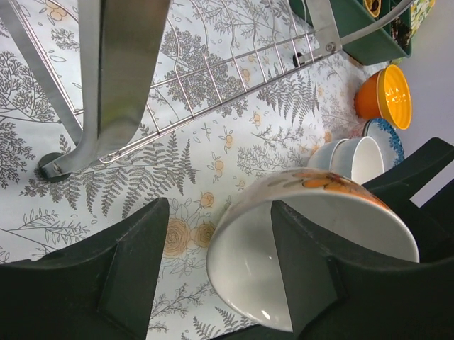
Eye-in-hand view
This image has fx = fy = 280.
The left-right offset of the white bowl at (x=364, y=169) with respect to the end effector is 0.218 meters to the right.
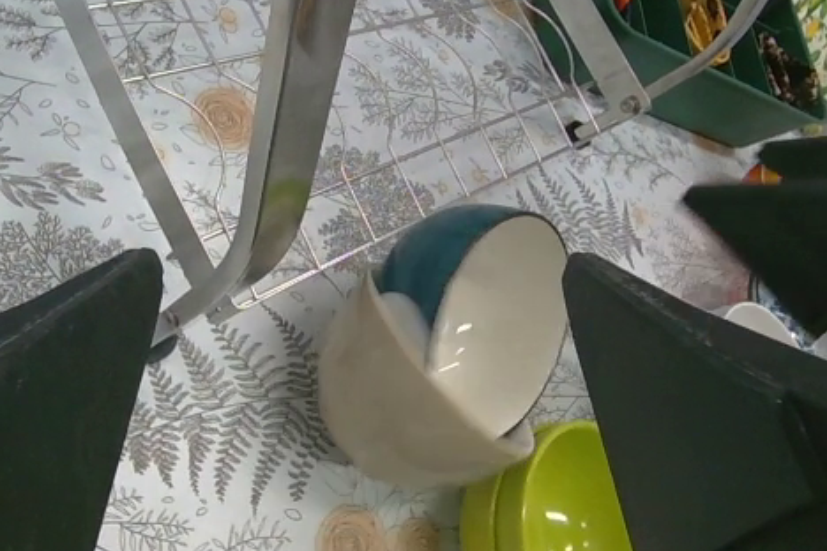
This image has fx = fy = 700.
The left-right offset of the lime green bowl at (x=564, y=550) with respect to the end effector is 0.110 meters to the right.
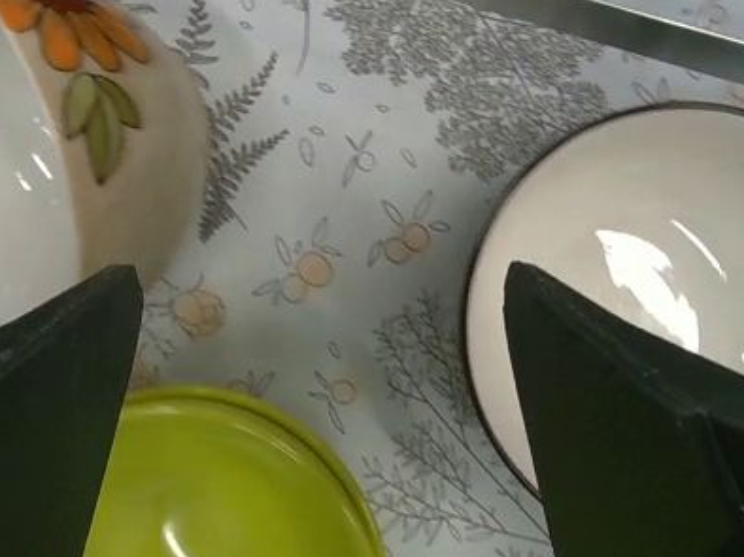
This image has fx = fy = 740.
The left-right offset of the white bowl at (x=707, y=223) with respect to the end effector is 0.115 meters to the right.
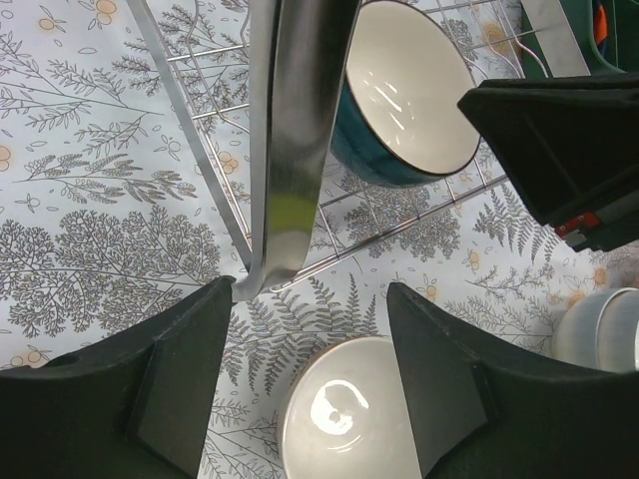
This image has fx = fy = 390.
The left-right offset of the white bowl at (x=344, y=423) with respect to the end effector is 0.026 meters to the right.
